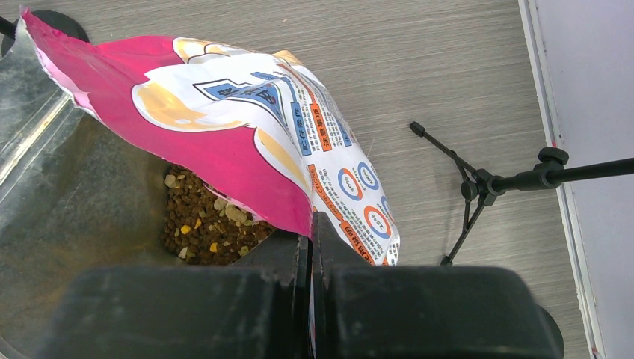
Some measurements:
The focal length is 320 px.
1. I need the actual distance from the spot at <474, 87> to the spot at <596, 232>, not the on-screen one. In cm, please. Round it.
24cm.
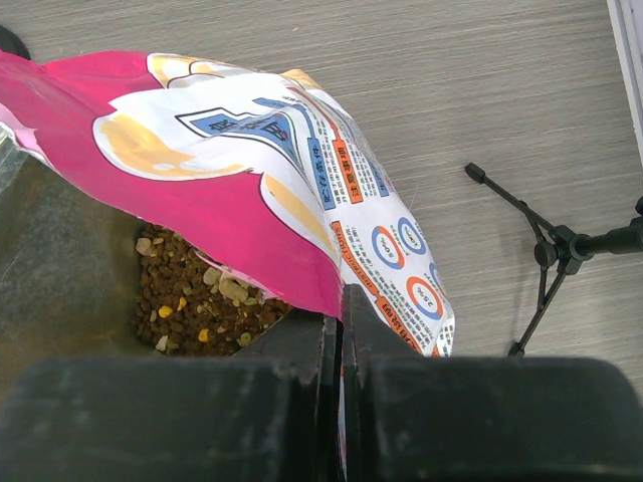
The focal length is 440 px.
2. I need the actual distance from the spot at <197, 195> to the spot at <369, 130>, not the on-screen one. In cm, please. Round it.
35cm.
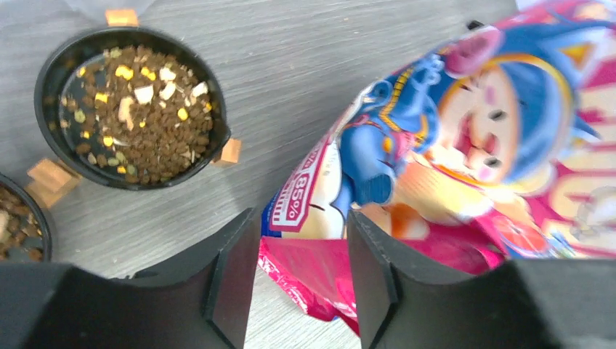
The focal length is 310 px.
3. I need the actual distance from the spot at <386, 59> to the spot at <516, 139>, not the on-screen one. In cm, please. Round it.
31cm.
